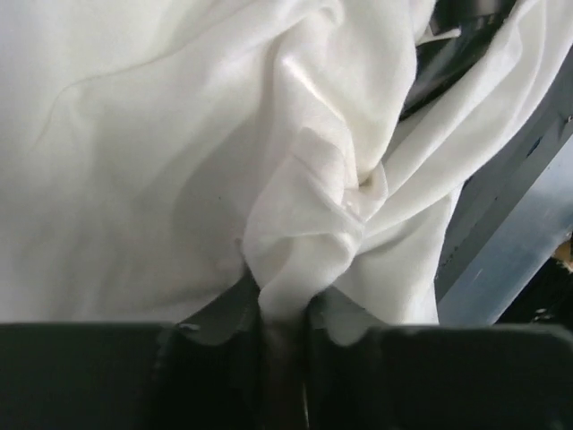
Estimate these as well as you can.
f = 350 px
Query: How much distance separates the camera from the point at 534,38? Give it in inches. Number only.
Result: 5.8
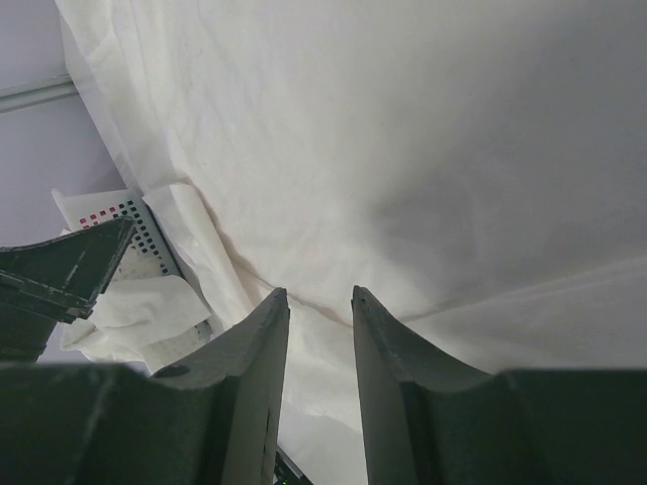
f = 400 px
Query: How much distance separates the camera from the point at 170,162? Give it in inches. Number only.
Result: 14.3
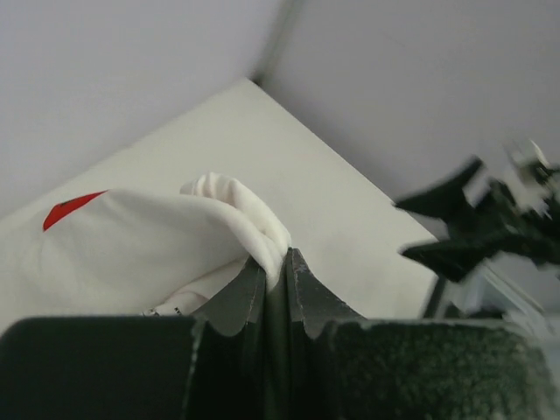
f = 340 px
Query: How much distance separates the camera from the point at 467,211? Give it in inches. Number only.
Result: 15.6
